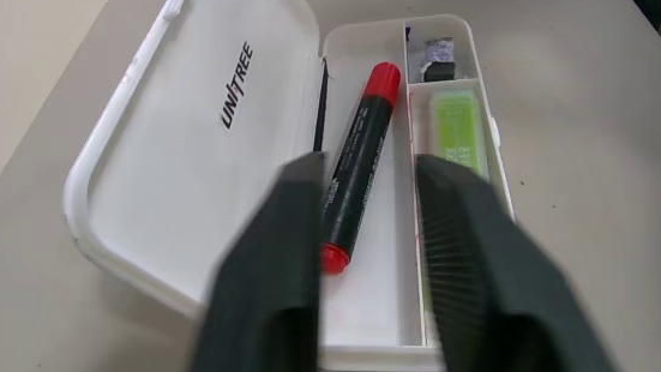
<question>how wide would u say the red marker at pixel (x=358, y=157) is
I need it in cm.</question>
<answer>1.8 cm</answer>
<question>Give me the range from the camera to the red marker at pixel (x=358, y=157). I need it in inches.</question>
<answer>8.8 in</answer>
